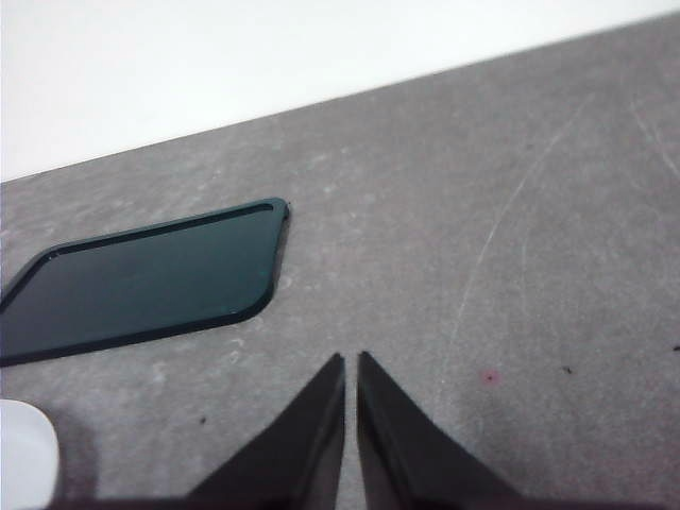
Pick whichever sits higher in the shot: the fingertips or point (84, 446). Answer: In the shot, the fingertips appear higher than point (84, 446).
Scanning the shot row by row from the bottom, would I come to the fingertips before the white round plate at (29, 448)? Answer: No.
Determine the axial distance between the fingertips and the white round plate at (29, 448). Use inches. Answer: About 4 inches.
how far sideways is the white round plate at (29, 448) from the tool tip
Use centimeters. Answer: From here, 18 centimeters left.
